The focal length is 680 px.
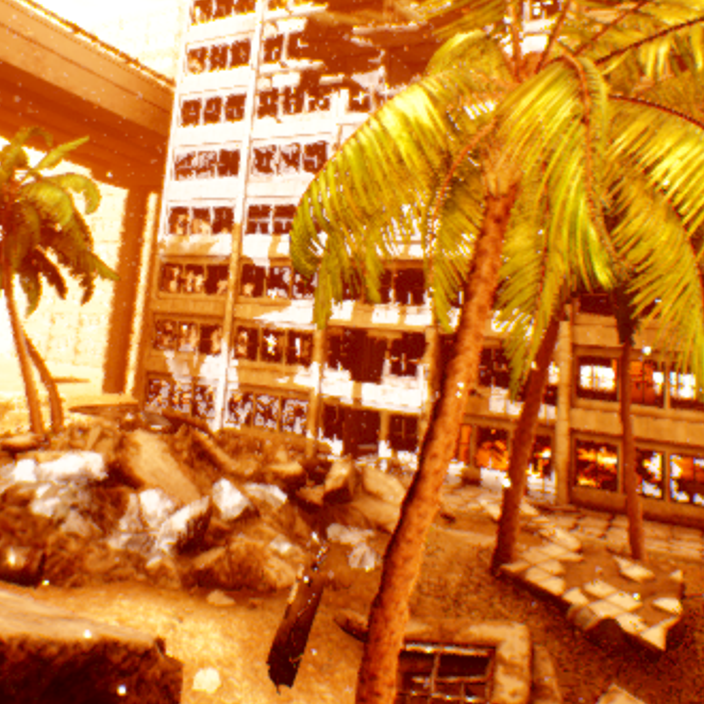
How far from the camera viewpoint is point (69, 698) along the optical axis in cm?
545

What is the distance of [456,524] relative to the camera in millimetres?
21598

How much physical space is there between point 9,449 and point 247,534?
602cm

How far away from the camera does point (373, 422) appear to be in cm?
3649

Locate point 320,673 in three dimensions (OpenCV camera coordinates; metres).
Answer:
(-0.51, 3.99, 9.62)

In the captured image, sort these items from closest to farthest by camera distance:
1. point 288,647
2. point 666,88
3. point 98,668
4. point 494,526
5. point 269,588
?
point 98,668
point 288,647
point 269,588
point 666,88
point 494,526

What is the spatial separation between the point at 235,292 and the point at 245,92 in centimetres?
1043

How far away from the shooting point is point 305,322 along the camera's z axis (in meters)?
31.2

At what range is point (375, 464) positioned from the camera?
28.1 metres

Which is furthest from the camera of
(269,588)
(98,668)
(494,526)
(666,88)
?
(494,526)

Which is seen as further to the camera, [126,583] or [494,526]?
[494,526]

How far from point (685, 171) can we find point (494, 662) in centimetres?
627

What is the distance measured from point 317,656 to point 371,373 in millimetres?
26064

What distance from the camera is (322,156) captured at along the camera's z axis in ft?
118

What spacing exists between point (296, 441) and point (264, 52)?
63.5 ft

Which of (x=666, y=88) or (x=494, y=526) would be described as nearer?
(x=666, y=88)

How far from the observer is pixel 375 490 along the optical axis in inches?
764

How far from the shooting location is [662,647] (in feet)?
43.5

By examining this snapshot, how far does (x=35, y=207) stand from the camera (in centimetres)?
2469

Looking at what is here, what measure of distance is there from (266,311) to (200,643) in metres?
23.4

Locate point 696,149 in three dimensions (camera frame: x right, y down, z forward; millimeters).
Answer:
(2538, -1555, 5316)

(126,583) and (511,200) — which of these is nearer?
(511,200)

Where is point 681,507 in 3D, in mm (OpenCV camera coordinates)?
(10566, 4737, 25506)
